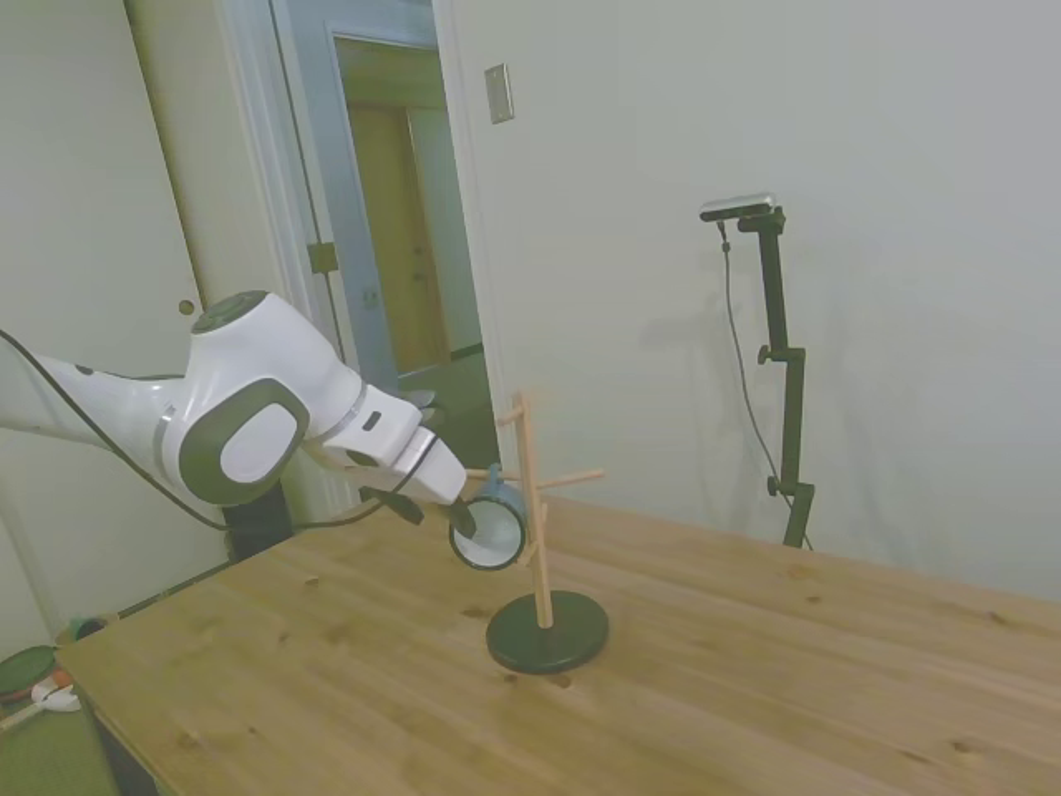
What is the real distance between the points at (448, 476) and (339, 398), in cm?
12.6
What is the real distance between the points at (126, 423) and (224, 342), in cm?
13.0
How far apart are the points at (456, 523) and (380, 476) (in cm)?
9.8
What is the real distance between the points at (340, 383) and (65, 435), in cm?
22.0
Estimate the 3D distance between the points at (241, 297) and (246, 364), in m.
0.07
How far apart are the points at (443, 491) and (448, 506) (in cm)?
6.9
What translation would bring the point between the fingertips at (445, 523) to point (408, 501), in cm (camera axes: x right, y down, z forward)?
-4.4, -2.4, 0.7
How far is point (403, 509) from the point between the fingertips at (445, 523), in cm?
5.1
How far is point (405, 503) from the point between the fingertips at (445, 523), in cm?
5.3
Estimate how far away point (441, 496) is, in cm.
63.0
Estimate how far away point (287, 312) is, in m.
0.56
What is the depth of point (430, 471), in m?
0.61
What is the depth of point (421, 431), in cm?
61.8
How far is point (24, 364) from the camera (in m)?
0.50
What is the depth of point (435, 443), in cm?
61.9
